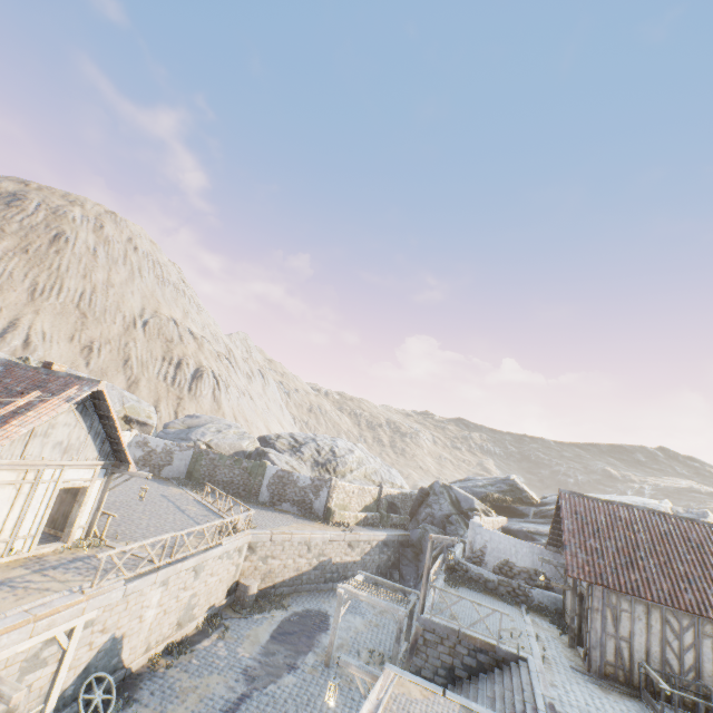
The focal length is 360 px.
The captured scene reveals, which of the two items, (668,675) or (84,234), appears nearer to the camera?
(668,675)

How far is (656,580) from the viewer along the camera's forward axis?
1300cm

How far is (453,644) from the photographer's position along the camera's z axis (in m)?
13.7

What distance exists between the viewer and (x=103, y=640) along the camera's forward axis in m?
11.0

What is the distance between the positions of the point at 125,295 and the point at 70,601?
71.6 m

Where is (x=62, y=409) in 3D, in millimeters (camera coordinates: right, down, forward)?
(-9277, 1672, 11266)

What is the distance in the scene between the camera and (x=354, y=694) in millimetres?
13867

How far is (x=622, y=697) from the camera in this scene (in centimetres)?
1150

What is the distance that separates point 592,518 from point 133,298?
260 ft

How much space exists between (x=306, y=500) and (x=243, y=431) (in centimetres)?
1253

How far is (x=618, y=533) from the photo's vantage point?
14.8m

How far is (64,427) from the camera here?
12273 mm

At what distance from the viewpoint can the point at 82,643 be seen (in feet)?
33.8

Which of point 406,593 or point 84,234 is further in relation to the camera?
point 84,234

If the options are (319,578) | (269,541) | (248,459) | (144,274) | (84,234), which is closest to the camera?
(269,541)

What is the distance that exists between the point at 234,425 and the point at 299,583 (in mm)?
20297

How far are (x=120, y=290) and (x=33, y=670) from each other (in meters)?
73.2

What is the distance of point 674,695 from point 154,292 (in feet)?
295

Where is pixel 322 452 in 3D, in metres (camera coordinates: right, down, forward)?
(-3.68, 10.43, 38.59)

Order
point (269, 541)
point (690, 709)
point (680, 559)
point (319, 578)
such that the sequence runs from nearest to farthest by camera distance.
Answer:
point (690, 709)
point (680, 559)
point (269, 541)
point (319, 578)

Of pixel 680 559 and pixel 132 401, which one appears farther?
pixel 132 401

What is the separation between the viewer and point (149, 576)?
12.4 m

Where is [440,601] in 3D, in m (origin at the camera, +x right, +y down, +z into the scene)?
(3.86, 11.22, 16.36)
